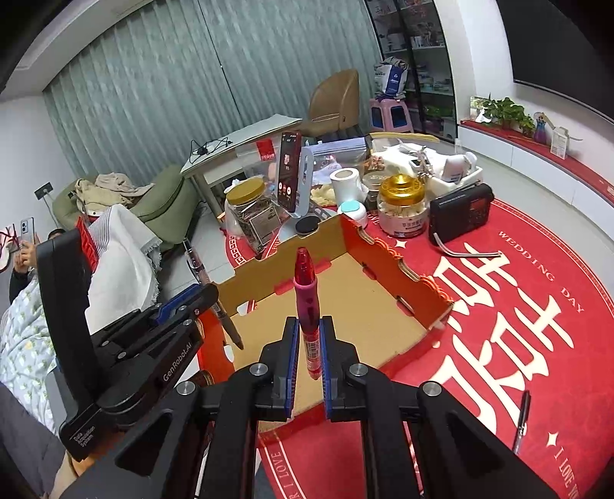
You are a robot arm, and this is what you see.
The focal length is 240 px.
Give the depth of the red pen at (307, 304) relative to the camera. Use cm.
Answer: Approximately 10.2 cm
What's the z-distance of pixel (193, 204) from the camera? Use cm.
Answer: Approximately 179.4 cm
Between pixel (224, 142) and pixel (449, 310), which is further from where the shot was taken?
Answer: Pixel (224, 142)
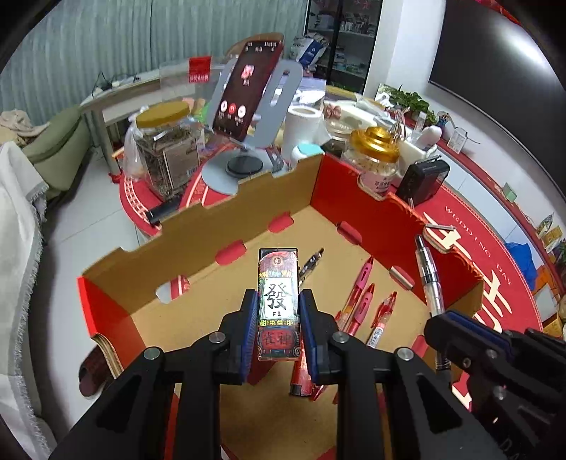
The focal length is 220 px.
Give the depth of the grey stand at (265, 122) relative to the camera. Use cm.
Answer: Approximately 24.8 cm
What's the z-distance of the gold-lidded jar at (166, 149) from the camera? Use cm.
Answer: Approximately 32.0 cm
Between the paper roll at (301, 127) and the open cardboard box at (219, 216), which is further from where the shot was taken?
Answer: The paper roll
